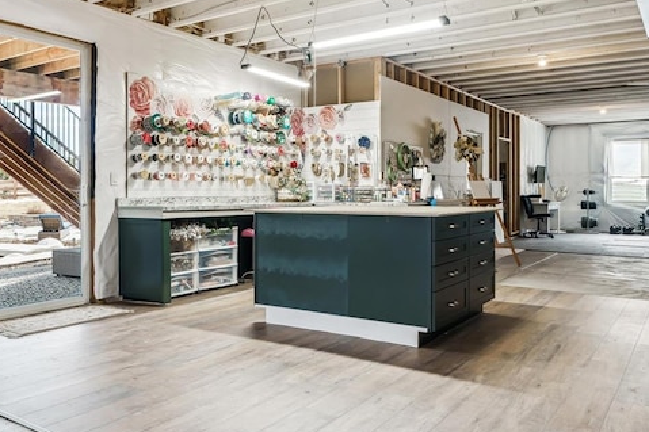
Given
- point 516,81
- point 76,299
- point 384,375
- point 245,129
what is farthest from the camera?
point 516,81

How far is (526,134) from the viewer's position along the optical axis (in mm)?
13868

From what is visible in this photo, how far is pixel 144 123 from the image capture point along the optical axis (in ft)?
17.3

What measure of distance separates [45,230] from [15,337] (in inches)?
77.6

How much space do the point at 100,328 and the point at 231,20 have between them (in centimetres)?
365

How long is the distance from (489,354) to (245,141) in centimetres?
404

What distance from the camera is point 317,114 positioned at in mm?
7581

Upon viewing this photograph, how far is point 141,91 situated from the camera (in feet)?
17.3

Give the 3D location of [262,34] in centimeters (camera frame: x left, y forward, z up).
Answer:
(75, 642, 217)

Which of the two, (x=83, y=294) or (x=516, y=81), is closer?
(x=83, y=294)

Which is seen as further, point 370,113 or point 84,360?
point 370,113

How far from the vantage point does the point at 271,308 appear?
4271mm

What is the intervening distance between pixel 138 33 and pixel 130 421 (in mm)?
4059

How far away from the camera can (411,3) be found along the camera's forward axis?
5.59m

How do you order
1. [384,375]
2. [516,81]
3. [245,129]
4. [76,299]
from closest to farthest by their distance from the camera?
[384,375] → [76,299] → [245,129] → [516,81]

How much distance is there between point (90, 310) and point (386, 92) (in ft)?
15.5

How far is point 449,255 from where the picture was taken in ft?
12.5

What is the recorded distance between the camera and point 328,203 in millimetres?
7067

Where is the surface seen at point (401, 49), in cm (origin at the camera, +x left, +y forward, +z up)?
(-99, 711, 216)

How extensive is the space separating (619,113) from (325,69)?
889cm

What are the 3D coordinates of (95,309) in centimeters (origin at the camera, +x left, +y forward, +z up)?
(199, 469, -81)

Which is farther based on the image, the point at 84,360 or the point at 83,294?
the point at 83,294

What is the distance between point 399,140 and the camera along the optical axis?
304 inches
